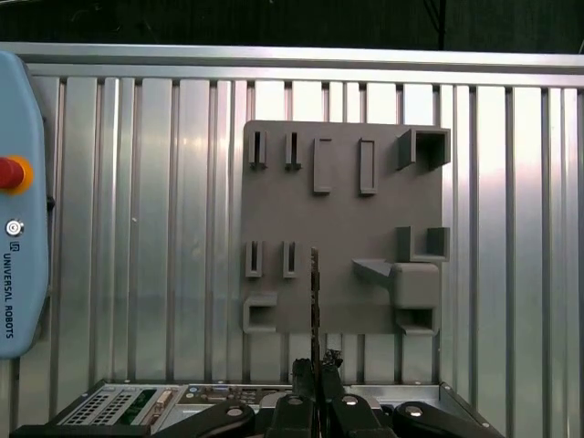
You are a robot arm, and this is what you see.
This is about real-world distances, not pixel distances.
The spot at pixel (105, 224) lies at a distance from the spot at pixel (268, 146) of about 0.186 m.
Taking depth into account, the spot at pixel (409, 99) and the spot at pixel (130, 251) are 0.332 m apart.
Along the camera's viewing axis, the spot at pixel (409, 99) is 0.382 m out.
Measured from the camera, the spot at pixel (130, 251) is 0.370 m away.
From the spot at pixel (183, 226) to the spot at pixel (311, 49) it is 0.228 m.
The camera sees the spot at pixel (311, 49) at a depth of 0.379 m.
In this photo, of the spot at pixel (485, 30) and the spot at pixel (183, 226), the more distant one is the spot at pixel (485, 30).
